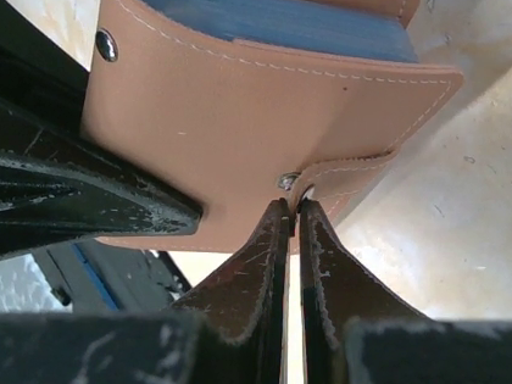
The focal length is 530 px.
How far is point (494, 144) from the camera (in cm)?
14.9
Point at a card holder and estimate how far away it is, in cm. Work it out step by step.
Position in the image: (255, 122)
Edge pixels: (89, 81), (415, 131)
Apparent span = √((415 - 89)² + (131 - 81)²) = 330 px
Physical span ≈ 7.4 cm
Depth = focal length · physical span / apparent span = 530 · 7.4 / 330 = 11.9 cm
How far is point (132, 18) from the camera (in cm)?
9.5
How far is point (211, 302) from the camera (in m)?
0.078
